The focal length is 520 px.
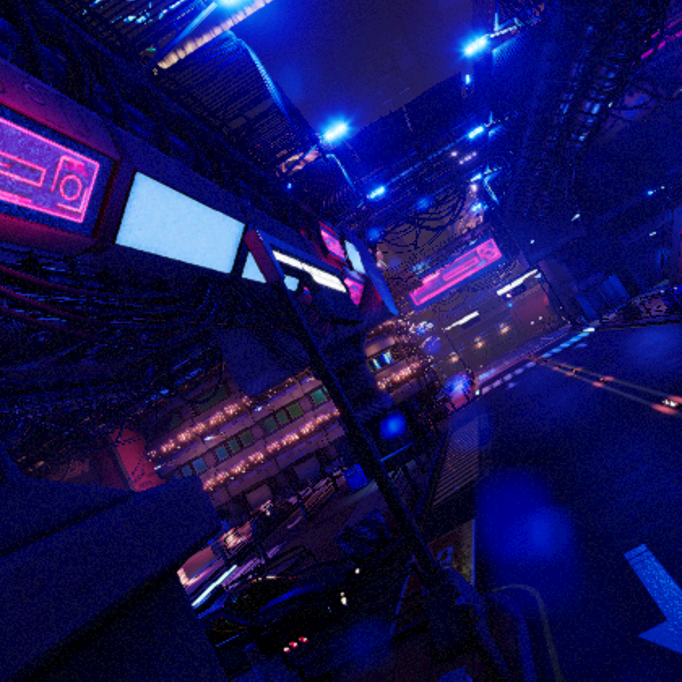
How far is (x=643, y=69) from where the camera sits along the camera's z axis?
32.1 metres

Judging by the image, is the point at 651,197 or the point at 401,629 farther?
the point at 651,197

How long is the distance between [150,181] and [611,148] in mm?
47053

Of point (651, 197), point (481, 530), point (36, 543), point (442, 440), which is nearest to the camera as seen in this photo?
point (36, 543)

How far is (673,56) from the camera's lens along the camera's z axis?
32.2 m

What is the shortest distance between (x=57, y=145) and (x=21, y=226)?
4.29ft

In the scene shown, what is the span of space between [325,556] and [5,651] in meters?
16.8

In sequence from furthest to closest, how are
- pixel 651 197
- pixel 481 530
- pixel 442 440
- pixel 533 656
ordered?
1. pixel 651 197
2. pixel 442 440
3. pixel 481 530
4. pixel 533 656

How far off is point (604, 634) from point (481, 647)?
1.58 meters

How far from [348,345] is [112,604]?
2688 cm

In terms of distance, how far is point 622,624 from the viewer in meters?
6.36

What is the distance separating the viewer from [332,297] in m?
11.4

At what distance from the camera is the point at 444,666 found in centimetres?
762

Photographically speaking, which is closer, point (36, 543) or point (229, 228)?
point (36, 543)

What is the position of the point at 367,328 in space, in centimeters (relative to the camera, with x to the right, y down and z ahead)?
(176, -81, 3044)

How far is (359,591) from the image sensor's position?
13.5m

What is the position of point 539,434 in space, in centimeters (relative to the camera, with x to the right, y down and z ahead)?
(704, 323, 1770)

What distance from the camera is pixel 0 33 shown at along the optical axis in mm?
8194

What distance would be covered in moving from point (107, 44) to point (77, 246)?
4696mm

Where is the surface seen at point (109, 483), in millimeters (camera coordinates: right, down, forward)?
(-18367, 11315, 46638)

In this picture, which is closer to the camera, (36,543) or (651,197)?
(36,543)

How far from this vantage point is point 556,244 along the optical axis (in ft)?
146

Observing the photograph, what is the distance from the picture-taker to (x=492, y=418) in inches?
1048
